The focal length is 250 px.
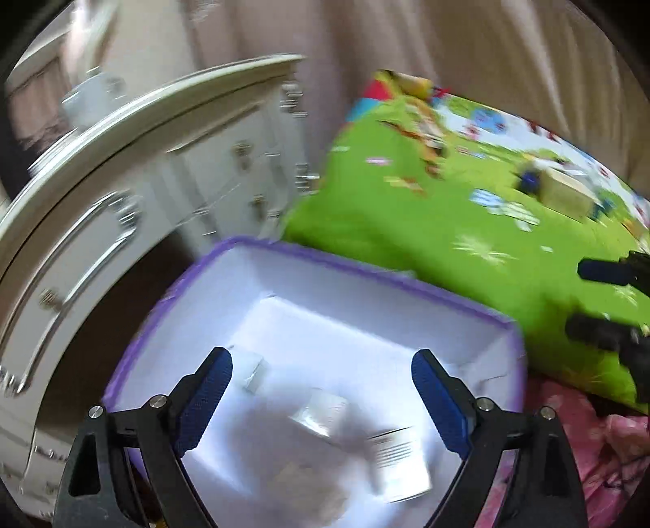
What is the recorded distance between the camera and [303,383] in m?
0.27

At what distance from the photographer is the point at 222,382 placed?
0.09 m

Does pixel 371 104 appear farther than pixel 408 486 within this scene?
Yes

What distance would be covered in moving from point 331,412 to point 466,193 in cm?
30.7

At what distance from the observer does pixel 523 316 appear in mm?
161

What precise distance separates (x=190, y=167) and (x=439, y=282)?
13.71 inches

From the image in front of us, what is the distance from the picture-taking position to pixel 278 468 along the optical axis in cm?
20.6

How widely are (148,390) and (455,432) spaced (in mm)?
282

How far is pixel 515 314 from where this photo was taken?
164 mm

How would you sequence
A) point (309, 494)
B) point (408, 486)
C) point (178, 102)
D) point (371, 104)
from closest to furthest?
point (408, 486) → point (309, 494) → point (178, 102) → point (371, 104)

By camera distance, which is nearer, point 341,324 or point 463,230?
point 463,230

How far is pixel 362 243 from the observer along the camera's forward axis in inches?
9.16

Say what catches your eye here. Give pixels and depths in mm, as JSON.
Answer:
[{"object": "printed carton", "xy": [400, 467], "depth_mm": 165}, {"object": "white dresser", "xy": [134, 195], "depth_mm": 252}, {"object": "purple-rimmed box", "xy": [467, 303], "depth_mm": 175}, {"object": "blurred carton", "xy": [321, 410], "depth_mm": 220}]

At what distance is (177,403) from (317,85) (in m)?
0.73

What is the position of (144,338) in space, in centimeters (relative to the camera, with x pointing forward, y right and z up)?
(20.6, -18.1, -5.9)

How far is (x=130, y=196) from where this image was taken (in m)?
0.25

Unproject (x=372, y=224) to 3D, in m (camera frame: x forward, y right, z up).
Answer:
(0.224, 0.048, 0.052)

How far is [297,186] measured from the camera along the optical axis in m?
0.55
